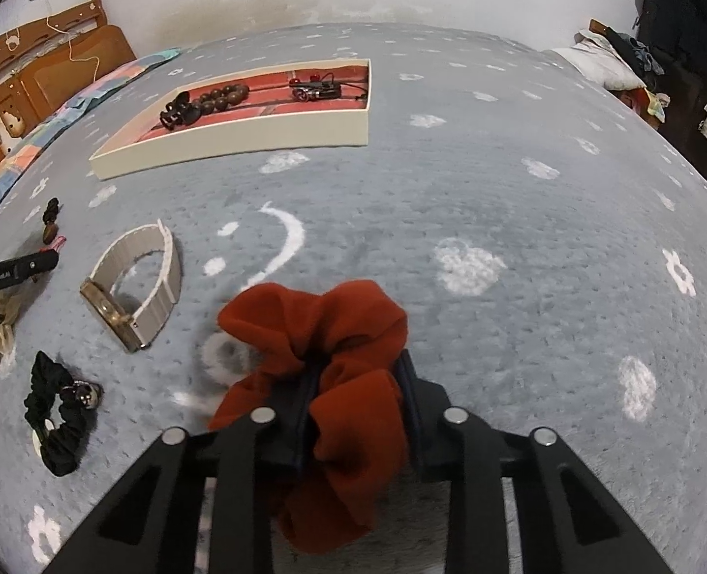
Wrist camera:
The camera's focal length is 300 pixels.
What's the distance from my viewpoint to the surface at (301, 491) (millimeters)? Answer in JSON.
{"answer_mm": 72}
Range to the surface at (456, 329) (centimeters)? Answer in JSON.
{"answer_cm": 13.2}
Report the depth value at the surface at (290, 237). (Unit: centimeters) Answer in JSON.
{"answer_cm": 17.0}
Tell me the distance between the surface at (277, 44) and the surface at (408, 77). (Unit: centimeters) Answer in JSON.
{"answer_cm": 62.7}
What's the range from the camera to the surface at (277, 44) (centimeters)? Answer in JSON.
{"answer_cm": 70.1}
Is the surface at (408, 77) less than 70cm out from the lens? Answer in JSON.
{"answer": true}
